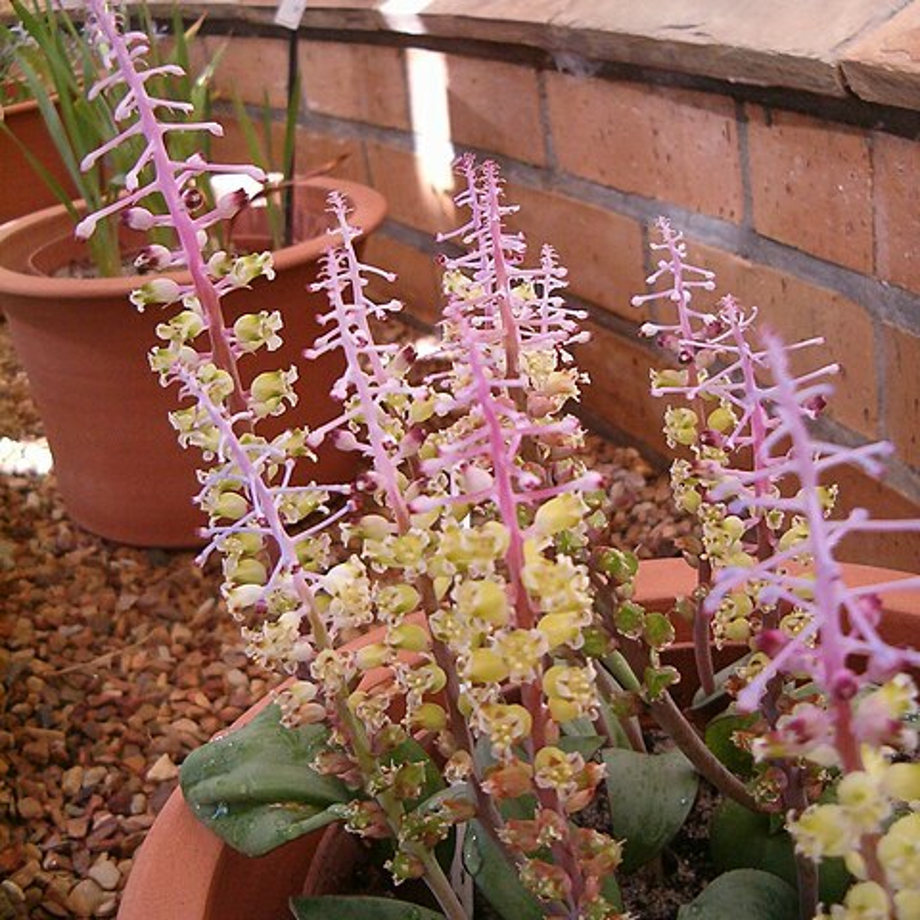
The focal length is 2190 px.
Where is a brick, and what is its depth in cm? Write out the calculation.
Location: (650, 142)
Edges: (549, 104), (740, 175)
Apparent span = √((740 − 549)² + (175 − 104)²) = 204 px
True span ≈ 19.0 cm
Distance from the camera = focal length × true span ÷ apparent span = 2190 × 19.0 ÷ 204 = 204.0 cm
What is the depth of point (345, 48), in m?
2.677
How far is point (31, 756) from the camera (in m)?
1.987
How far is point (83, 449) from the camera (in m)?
2.295
